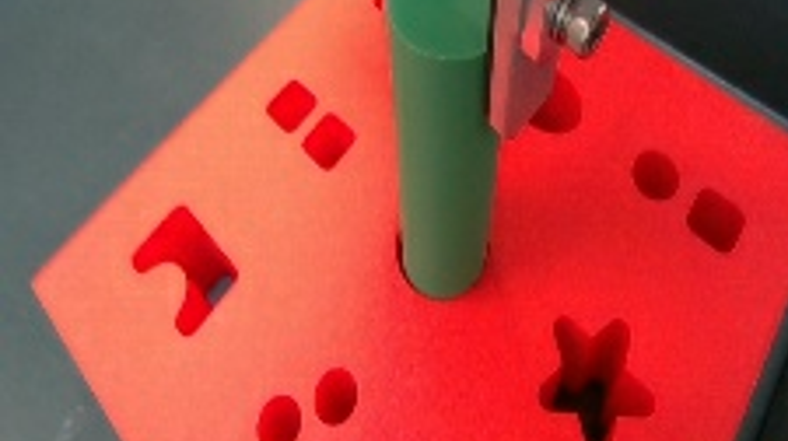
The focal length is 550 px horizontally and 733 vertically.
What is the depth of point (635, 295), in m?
0.197
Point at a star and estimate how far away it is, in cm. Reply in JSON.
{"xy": [593, 383], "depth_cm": 22.5}
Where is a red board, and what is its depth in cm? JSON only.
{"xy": [569, 425], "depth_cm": 18.0}
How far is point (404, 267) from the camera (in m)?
0.211
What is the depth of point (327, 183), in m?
0.227
